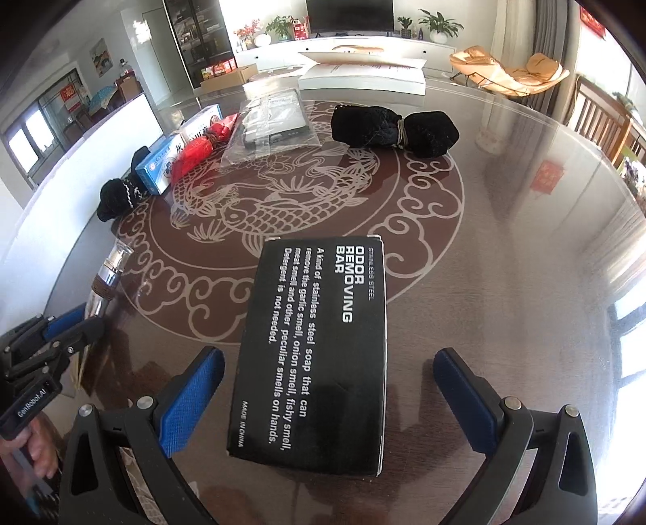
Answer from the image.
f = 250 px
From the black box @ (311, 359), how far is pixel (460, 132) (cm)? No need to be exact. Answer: 29cm
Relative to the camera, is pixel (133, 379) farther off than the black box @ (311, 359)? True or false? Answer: true
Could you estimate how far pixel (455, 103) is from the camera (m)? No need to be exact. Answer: 0.27m
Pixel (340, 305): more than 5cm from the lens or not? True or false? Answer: true
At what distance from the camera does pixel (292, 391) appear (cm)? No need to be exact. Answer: 8cm
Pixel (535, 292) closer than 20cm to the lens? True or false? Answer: true
